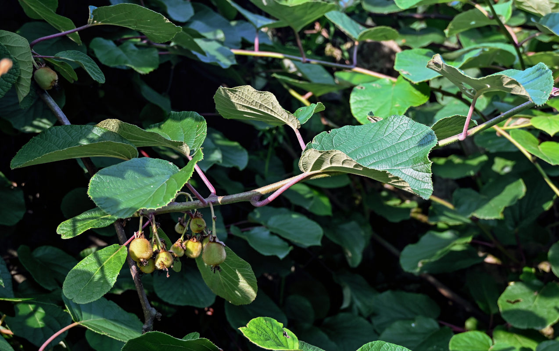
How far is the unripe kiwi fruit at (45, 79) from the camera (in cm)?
73.1
